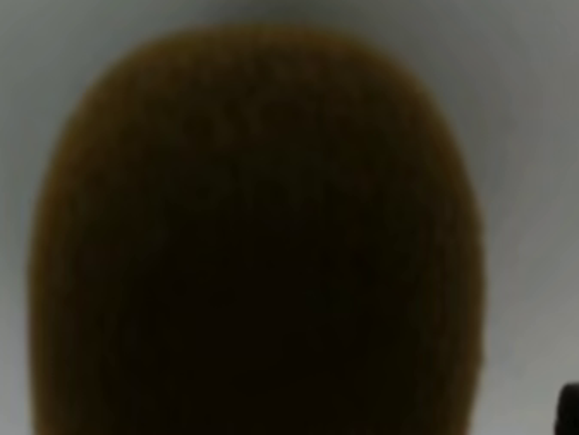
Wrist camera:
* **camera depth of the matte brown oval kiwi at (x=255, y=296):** 0.115 m
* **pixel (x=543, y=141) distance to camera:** 0.157 m
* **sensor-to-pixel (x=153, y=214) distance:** 0.113 m
